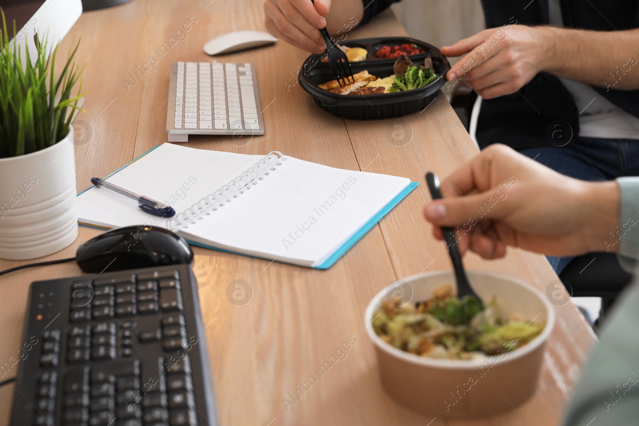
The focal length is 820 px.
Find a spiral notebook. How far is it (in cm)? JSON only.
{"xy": [249, 202], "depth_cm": 85.4}
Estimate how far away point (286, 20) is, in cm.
115.5
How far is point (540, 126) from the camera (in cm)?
116.4
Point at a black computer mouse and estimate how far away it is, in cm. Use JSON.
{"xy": [133, 249], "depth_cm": 75.8}
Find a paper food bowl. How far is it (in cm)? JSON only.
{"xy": [465, 374], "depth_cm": 58.9}
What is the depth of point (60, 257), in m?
0.80
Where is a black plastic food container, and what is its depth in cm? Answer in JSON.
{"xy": [378, 70], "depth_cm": 109.5}
